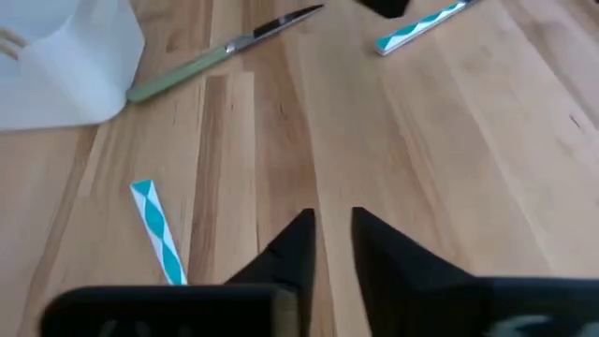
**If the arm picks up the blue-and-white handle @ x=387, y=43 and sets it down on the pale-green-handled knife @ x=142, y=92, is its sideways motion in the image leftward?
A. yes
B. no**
A.

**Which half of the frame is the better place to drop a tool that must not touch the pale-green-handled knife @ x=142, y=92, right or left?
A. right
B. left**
A.

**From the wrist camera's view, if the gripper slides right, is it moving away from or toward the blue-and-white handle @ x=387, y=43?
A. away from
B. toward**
B.

